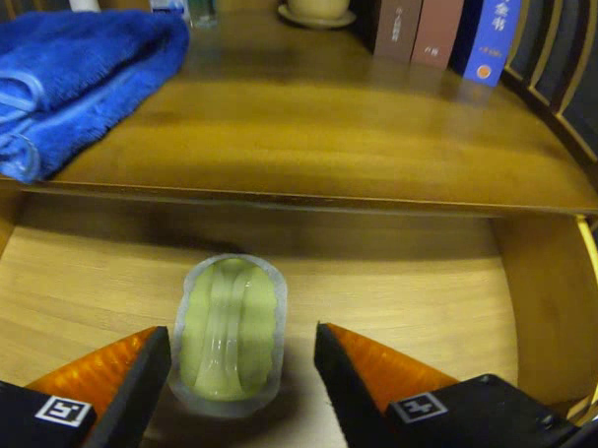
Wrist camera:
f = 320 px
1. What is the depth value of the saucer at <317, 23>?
0.27 metres
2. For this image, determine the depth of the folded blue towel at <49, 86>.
0.12 metres
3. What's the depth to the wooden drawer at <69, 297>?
0.20 metres
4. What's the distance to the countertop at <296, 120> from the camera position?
0.18 metres
